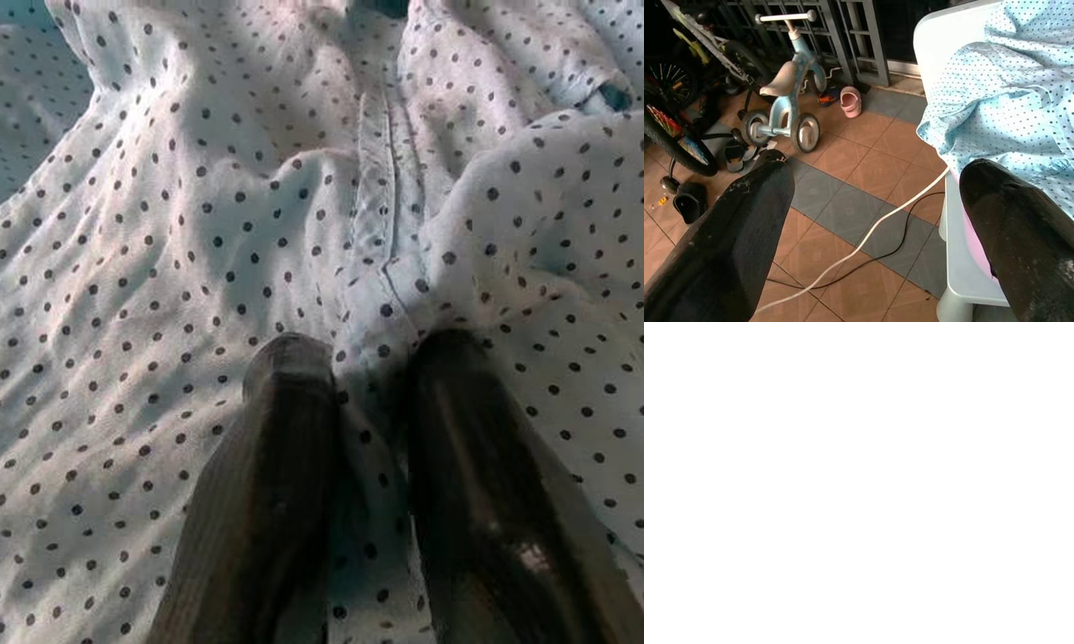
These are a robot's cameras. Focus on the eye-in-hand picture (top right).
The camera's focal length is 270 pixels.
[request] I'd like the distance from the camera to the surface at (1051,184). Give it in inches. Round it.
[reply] Around 9 inches.
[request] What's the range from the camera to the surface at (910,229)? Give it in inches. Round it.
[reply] Somewhere near 34 inches.
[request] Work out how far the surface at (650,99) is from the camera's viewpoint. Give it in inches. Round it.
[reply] Looks like 43 inches.
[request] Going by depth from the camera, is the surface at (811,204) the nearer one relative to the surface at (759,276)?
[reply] nope
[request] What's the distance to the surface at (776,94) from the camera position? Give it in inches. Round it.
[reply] About 43 inches from the camera.
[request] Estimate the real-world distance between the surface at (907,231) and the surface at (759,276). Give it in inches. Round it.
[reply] My estimate is 33 inches.
